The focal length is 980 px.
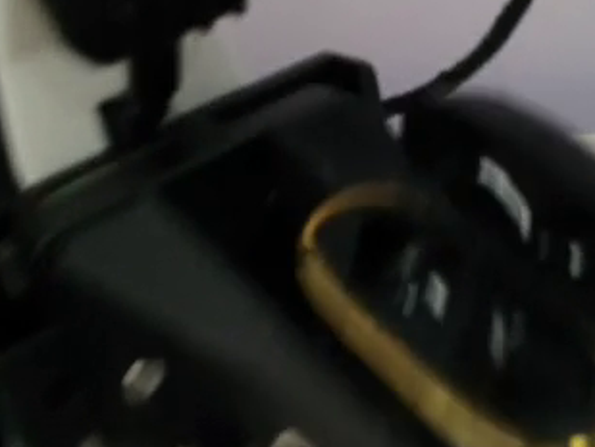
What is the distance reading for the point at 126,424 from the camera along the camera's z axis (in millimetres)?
177

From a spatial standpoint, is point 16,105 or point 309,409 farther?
point 16,105

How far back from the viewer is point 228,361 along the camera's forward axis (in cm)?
14.6

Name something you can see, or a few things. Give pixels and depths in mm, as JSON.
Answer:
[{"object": "case", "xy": [457, 330], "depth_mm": 127}]

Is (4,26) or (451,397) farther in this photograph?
(4,26)

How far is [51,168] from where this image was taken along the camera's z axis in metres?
0.188

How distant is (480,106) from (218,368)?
0.181ft

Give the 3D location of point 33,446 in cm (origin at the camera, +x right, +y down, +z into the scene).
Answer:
(-5.1, 4.3, 18.6)

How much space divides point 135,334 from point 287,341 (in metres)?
0.027

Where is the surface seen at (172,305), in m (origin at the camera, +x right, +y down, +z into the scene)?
(-0.019, 0.013, 0.151)

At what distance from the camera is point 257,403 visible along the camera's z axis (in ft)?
0.481

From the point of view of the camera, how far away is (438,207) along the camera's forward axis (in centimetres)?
13.8

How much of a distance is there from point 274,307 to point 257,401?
0.049 feet

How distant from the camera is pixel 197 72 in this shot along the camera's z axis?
20.4 cm

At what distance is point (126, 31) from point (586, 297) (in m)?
0.082

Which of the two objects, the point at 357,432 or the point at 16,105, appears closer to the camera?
the point at 357,432

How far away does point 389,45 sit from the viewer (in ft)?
2.216

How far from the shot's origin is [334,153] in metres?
0.173
